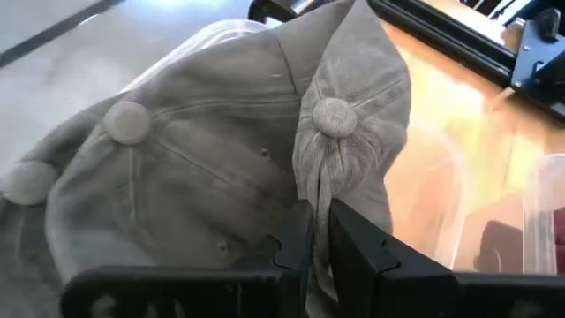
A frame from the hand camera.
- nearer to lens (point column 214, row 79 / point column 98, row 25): point column 214, row 79
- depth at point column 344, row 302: 7.7 cm
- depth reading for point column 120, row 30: 146.1 cm
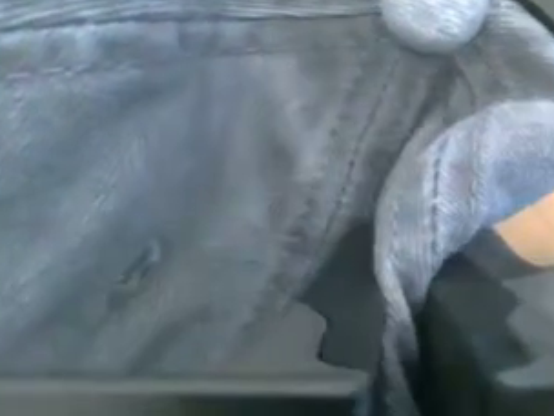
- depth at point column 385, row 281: 8.0 cm
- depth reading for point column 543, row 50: 9.7 cm
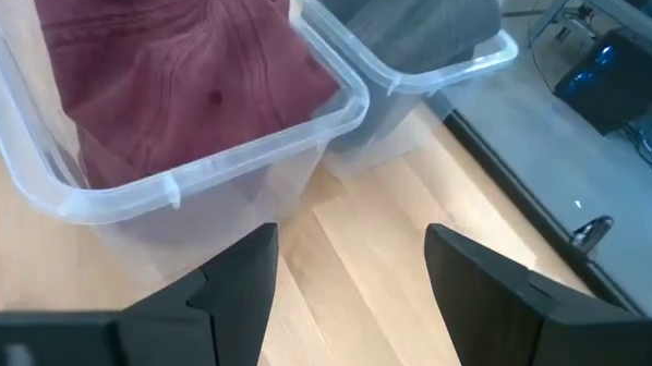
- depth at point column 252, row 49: 20.4 cm
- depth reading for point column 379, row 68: 24.6 cm
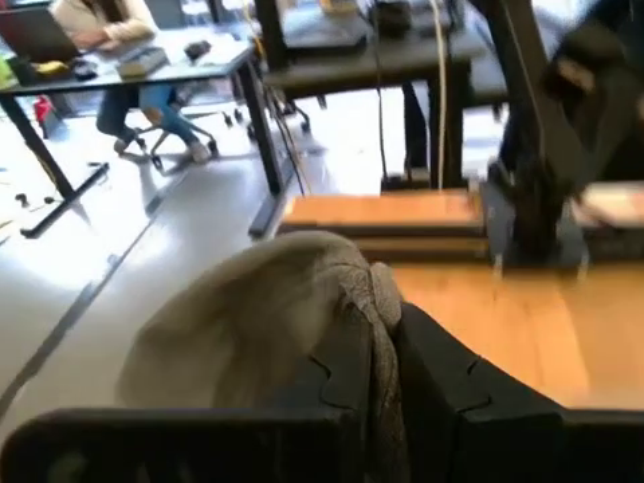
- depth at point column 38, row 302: 200.0 cm
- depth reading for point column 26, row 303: 200.5 cm
